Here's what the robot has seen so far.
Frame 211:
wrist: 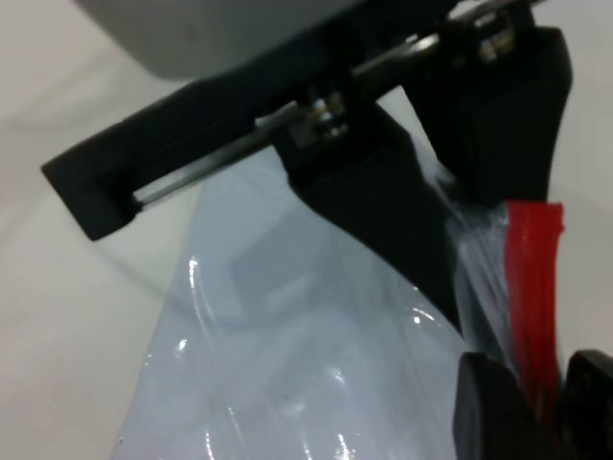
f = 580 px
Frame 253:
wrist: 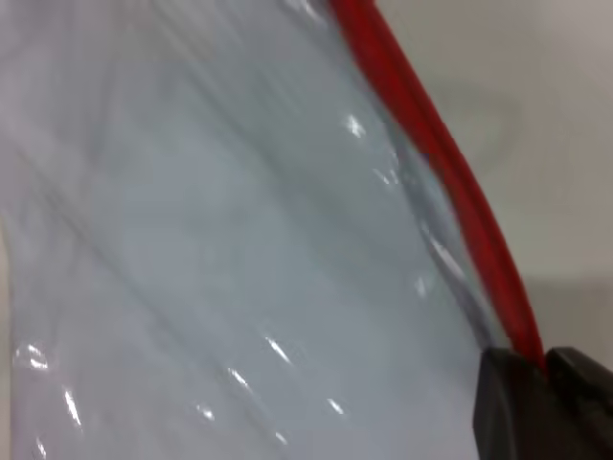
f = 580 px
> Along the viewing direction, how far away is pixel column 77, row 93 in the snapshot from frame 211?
around 13.4 in
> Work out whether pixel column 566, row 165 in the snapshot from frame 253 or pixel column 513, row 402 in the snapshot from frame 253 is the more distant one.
pixel column 566, row 165 in the snapshot from frame 253
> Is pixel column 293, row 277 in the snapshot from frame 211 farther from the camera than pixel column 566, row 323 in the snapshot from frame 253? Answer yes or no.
yes
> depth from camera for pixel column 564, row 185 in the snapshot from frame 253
around 8.0 in
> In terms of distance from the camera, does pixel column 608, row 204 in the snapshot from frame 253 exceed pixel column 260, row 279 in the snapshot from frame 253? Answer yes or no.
yes
